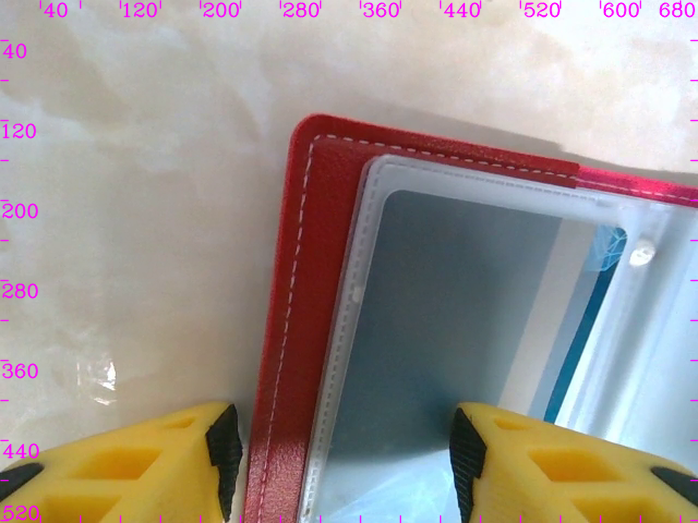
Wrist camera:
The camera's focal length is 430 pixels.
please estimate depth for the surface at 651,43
8.5cm

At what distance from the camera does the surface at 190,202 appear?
7.8cm

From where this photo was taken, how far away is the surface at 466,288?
8.4cm

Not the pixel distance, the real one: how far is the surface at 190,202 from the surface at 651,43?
9.6cm

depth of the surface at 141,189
7.6cm

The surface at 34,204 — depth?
7.4cm

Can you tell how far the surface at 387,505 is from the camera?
9.8cm

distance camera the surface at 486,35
7.9cm

